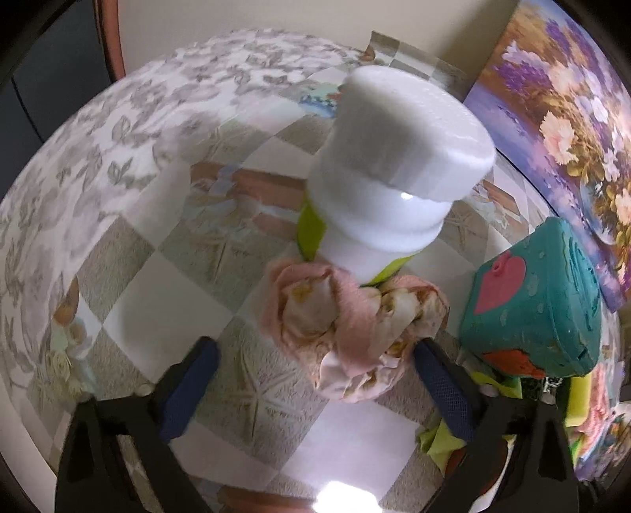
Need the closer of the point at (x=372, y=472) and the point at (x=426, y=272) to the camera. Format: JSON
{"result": "point at (x=372, y=472)"}

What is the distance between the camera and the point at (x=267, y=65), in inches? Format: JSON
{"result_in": 8.9}

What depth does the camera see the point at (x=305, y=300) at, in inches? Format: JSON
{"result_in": 4.1}

